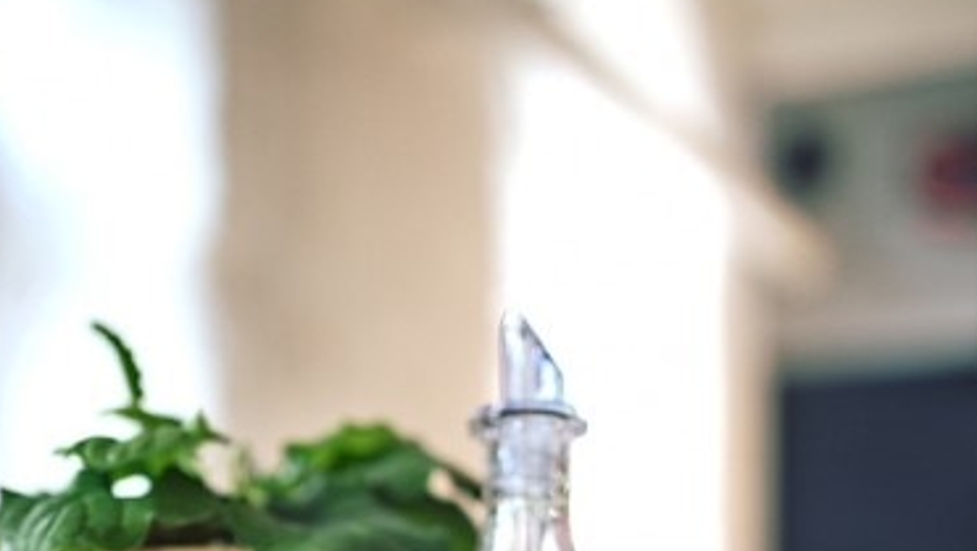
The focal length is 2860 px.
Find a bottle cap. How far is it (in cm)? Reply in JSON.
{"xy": [528, 375], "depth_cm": 96.6}
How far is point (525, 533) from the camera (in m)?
0.996
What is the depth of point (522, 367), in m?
0.965
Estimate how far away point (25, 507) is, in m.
1.039
